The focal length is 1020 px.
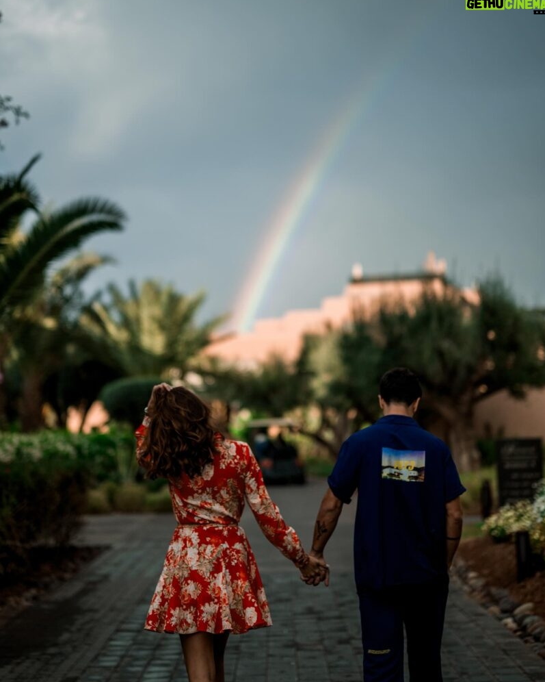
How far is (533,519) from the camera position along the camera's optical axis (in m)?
9.00

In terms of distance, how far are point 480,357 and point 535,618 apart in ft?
75.5

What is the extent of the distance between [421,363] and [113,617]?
22.2 meters

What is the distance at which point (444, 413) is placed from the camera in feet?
103

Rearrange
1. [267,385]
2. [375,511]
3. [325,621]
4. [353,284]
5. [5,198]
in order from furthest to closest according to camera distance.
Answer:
[353,284], [267,385], [5,198], [325,621], [375,511]

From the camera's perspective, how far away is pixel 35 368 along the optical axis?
3510cm

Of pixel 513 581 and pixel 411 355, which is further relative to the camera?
pixel 411 355

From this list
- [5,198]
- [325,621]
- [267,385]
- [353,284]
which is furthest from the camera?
[353,284]

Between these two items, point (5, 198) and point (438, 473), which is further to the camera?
point (5, 198)

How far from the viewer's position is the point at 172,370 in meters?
43.1

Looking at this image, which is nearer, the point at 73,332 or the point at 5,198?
the point at 5,198

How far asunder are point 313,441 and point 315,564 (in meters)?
41.6

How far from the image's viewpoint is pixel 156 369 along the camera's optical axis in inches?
1633

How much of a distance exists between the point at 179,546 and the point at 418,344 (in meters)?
26.5

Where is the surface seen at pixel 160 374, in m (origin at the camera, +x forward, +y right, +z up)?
(42.05, -4.60, -1.39)

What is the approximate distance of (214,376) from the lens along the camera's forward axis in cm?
4368

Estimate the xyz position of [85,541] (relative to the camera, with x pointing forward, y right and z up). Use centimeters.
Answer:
(1461, -266, -287)

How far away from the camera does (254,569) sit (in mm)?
4529

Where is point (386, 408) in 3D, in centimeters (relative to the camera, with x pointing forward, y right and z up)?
(466, 52, -31)

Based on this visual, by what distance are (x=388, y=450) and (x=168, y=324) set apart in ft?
125

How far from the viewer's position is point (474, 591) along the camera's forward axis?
9649 mm

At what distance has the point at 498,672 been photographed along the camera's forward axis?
250 inches

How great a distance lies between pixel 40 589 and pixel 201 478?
6371 millimetres
